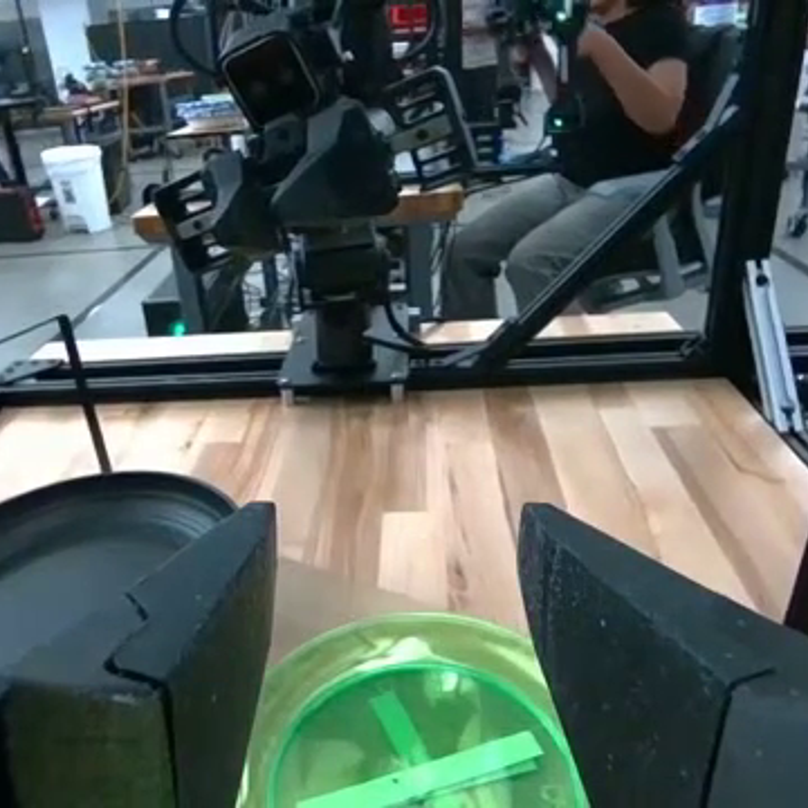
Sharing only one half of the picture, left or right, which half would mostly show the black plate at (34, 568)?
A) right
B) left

B

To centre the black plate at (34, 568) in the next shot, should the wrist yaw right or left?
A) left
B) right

A

